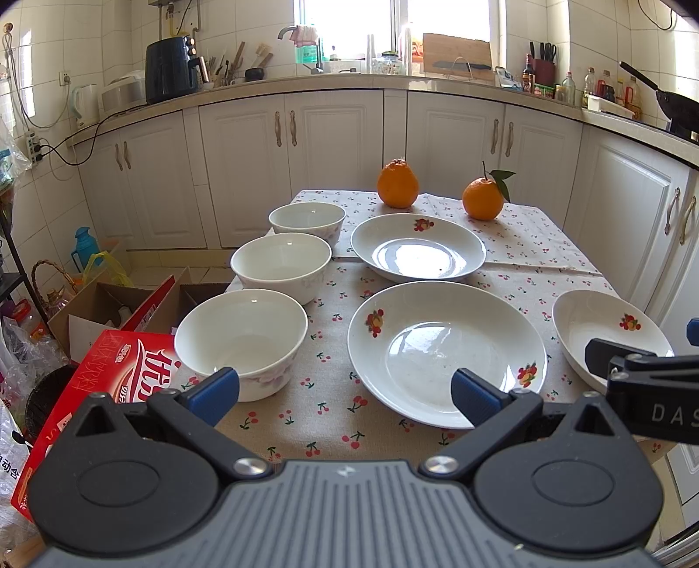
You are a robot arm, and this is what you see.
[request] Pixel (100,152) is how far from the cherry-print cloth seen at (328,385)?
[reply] 1711 mm
